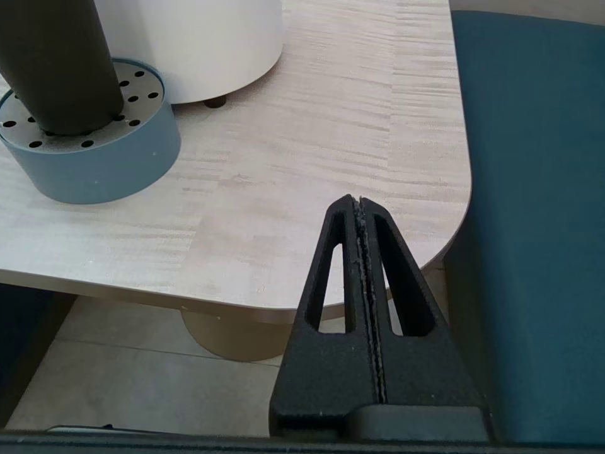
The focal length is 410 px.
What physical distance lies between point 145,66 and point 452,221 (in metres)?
0.275

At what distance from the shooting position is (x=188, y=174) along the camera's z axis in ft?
1.085

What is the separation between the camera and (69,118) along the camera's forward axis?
0.277 metres

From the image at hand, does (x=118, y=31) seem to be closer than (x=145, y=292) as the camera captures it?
No

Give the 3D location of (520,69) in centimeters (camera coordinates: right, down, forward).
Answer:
(54.2, -39.3, 98.8)

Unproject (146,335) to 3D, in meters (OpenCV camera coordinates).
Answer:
(-0.395, 0.276, 1.049)

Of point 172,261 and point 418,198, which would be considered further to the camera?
point 418,198

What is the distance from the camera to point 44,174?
0.950 ft

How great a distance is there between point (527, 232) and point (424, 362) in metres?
0.701

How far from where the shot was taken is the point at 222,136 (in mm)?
360

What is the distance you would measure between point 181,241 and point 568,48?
1198 mm

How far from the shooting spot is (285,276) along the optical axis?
27.2cm

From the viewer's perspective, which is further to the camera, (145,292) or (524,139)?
(524,139)

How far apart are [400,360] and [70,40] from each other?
0.266m

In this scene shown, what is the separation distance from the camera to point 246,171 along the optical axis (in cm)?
33.3

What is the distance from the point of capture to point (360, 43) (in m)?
0.462

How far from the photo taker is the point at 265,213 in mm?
306
